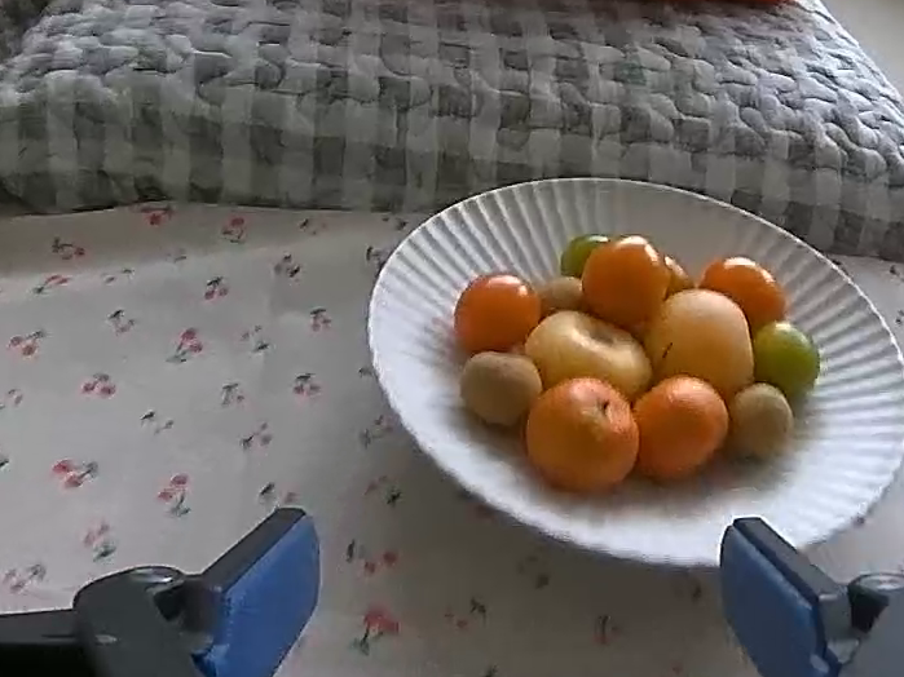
Tell me the distance between the white ribbed plate located at (846, 451) and the cherry-print cloth located at (70, 398). Answer in m. No need to be exact. Number only.
0.30
For the fruit located at (581, 428), is its width over 0.06 m? Reply YES or NO.
NO
